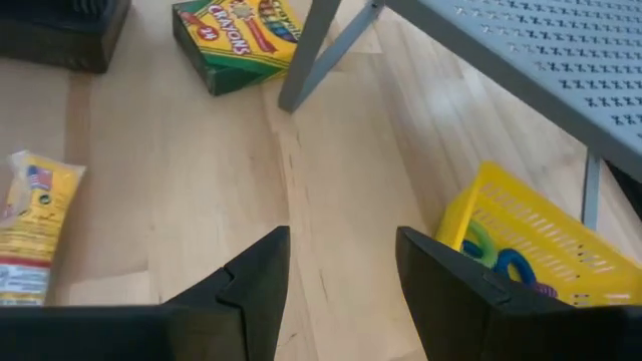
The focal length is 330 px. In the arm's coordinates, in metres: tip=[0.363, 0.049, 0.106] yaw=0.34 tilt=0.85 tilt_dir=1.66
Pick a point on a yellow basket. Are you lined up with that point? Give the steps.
Yellow basket: pixel (578, 265)
Spot straight below the gripper: (285, 288)
Error right in the picture ≈ 0.233 m
Error up in the picture ≈ 0.023 m
Picture right, in the arm's axes = (cos(yaw), sin(yaw)) = (cos(0.34), sin(0.34)) = (0.943, 0.333)
Picture up, in the arm's axes = (-sin(yaw), cos(yaw)) = (-0.333, 0.943)
Move = error right × picture right + error up × picture up = 0.233 × (0.943, 0.333) + 0.023 × (-0.333, 0.943) = (0.212, 0.099) m
Goal = tip + move = (0.363, 0.049) + (0.212, 0.099) = (0.575, 0.148) m
Length of the move = √(0.212² + 0.099²) = 0.234 m
Lined up (within 0.02 m)? 0.234 ≥ 0.02, so no
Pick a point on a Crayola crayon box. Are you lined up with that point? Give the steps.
Crayola crayon box: pixel (235, 34)
Spot straight below the gripper: (285, 288)
Error right in the picture ≈ -0.055 m
Error up in the picture ≈ 0.185 m
Picture right, in the arm's axes = (cos(yaw), sin(yaw)) = (cos(0.34), sin(0.34)) = (0.943, 0.333)
Picture up, in the arm's axes = (-sin(yaw), cos(yaw)) = (-0.333, 0.943)
Move = error right × picture right + error up × picture up = -0.055 × (0.943, 0.333) + 0.185 × (-0.333, 0.943) = (-0.113, 0.156) m
Goal = tip + move = (0.363, 0.049) + (-0.113, 0.156) = (0.250, 0.205) m
Length of the move = √((-0.113)² + 0.156²) = 0.193 m
Lined up (within 0.02 m)? 0.193 ≥ 0.02, so no
